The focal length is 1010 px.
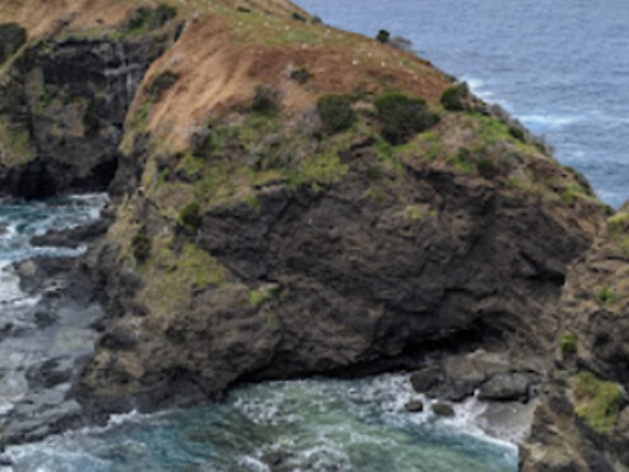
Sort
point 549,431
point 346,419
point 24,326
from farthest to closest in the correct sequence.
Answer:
point 24,326, point 346,419, point 549,431

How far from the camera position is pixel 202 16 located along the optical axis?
77.9 meters

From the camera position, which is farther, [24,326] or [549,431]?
[24,326]

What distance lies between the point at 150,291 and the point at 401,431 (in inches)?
658

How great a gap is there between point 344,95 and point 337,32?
50.4ft

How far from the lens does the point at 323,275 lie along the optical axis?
56.9 metres

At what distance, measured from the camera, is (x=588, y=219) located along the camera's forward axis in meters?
53.9

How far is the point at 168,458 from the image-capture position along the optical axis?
159ft

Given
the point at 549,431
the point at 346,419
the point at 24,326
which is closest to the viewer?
the point at 549,431

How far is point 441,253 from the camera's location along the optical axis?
56044 millimetres

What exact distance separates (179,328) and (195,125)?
47.5 ft

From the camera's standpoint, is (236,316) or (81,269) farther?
(81,269)

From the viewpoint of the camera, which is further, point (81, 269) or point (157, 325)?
point (81, 269)

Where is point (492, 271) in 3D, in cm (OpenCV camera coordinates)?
(995, 198, 5645)

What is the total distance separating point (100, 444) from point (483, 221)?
23.7 m

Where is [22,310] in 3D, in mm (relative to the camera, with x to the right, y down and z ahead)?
(-18653, 4771, 64140)

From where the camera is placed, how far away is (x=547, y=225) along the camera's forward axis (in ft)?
178

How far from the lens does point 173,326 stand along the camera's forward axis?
2157 inches

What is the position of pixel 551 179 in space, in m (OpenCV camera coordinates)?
(13.08, -3.15, 55.68)

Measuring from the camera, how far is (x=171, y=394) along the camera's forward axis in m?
53.8

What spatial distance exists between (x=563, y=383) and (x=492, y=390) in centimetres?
1279

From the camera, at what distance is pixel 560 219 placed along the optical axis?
177 feet

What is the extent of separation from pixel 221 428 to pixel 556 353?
18762 mm
